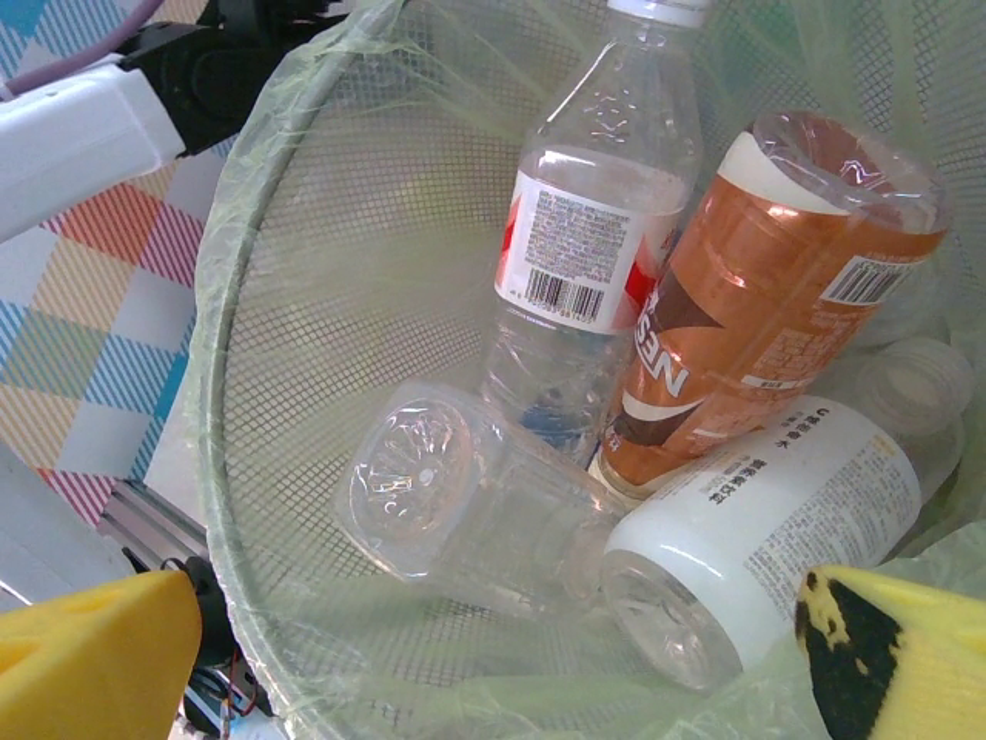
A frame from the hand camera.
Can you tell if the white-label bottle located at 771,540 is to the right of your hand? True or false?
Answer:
True.
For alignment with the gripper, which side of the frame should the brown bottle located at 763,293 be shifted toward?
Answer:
Left.
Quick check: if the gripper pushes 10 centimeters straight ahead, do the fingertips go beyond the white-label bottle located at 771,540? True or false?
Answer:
True.
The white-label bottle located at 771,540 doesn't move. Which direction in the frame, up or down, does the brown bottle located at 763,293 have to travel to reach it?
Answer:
Down.
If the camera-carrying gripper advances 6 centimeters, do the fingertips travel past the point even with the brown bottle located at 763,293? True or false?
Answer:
False.
